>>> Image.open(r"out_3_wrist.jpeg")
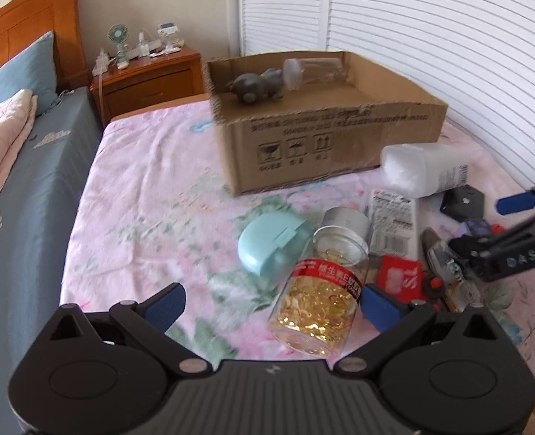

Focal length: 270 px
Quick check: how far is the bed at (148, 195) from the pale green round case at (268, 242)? I'd say 145 millimeters.
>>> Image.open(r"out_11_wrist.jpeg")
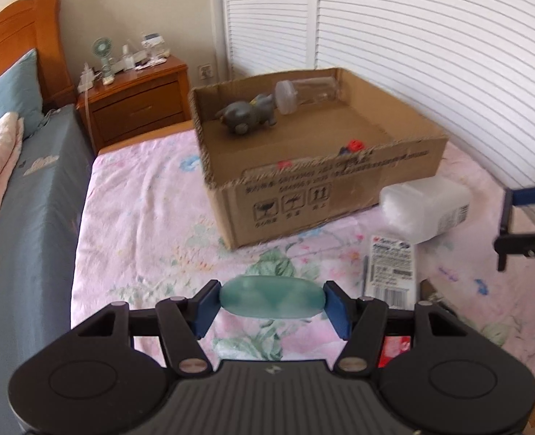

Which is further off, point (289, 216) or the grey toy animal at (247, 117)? The grey toy animal at (247, 117) is more distant.
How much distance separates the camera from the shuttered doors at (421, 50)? Approximately 432 millimeters.
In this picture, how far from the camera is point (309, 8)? It's about 640 millimeters away.
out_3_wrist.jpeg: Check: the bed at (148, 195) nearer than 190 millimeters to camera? no
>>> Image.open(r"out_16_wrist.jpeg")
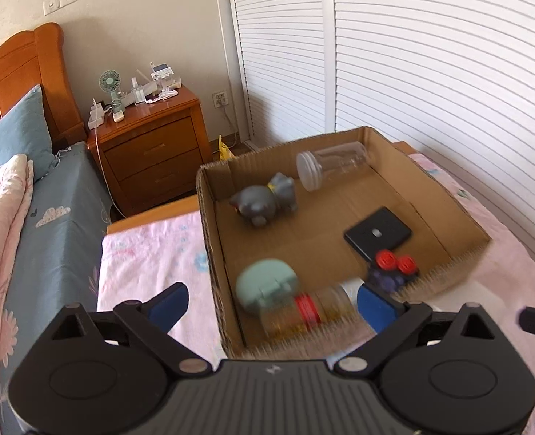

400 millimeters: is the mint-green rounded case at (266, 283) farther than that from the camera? no
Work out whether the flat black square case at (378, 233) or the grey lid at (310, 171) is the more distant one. The grey lid sits farther back.
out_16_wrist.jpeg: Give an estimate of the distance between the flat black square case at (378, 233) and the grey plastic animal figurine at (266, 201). Somewhere around 130 millimeters.
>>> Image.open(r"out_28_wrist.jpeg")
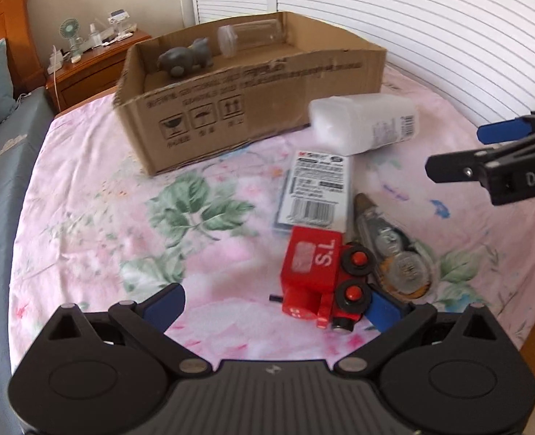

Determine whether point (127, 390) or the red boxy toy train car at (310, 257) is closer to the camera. The nearer one is point (127, 390).
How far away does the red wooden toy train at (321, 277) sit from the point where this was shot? Estimated at 133 millimeters.
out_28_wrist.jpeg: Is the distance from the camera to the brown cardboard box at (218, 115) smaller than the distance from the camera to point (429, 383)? no
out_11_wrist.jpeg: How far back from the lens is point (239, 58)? It's 1236 millimeters away.
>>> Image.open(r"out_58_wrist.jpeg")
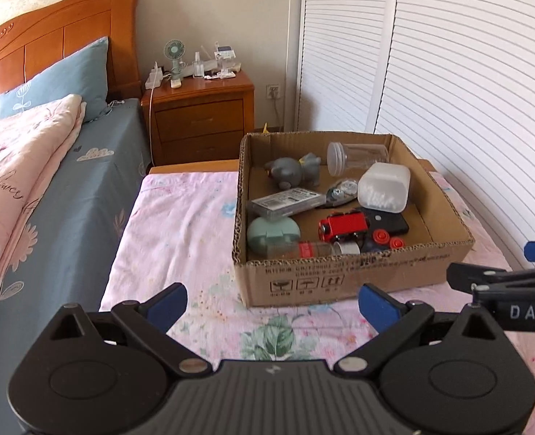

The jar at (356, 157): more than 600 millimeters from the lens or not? no
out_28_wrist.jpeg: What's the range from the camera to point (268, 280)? Around 164 millimeters.
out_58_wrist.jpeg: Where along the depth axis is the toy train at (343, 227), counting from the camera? The toy train at (343, 227) sits about 271 millimeters away.
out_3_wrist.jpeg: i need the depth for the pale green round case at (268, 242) Somewhere near 188 millimeters.
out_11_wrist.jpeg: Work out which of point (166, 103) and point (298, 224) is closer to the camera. Closer: point (298, 224)
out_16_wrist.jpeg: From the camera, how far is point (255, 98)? 1303 millimeters.
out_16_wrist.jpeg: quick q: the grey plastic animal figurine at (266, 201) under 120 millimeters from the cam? no
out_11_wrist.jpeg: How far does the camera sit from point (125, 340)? It's roughly 67 millimeters from the lens.
